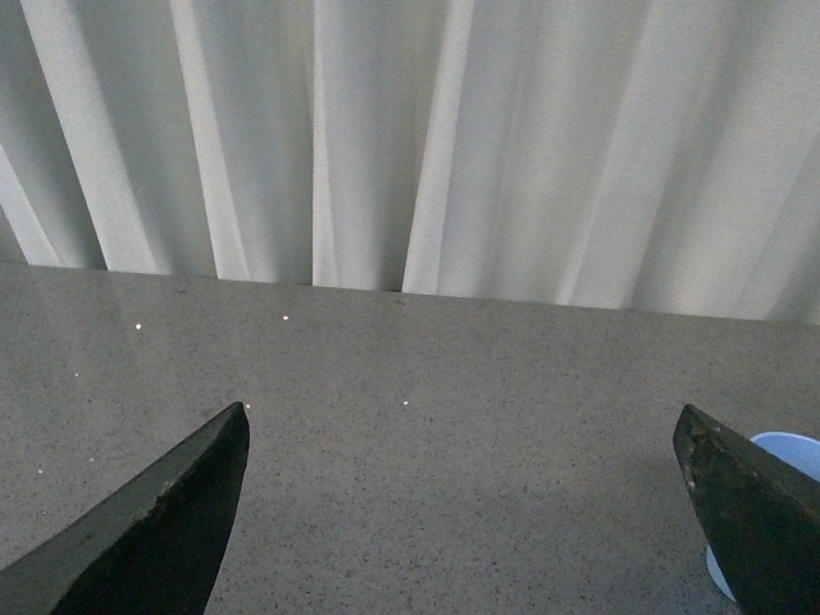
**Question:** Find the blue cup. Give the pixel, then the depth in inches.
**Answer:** (795, 451), 12.9 in

